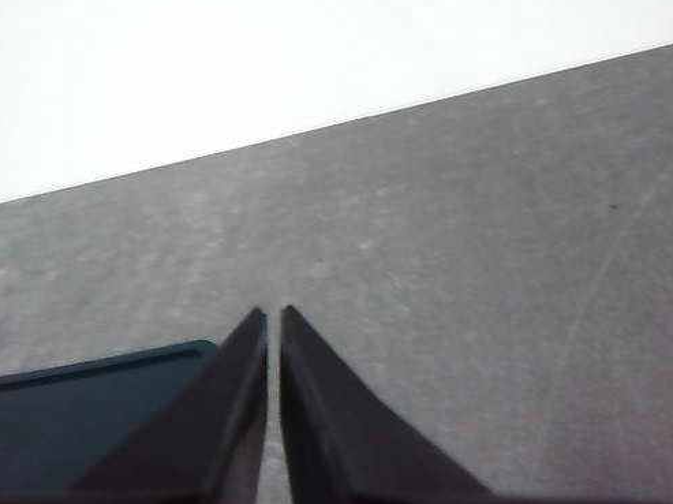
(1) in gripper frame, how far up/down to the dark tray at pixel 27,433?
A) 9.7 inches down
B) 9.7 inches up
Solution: A
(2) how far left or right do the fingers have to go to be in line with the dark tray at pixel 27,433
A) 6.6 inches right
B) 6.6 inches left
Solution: B
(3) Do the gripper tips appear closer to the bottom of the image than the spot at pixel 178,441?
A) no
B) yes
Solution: A
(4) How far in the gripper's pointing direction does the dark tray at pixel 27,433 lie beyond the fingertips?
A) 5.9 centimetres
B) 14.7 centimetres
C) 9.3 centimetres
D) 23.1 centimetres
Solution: D
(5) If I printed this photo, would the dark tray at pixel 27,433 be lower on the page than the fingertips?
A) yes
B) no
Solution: A
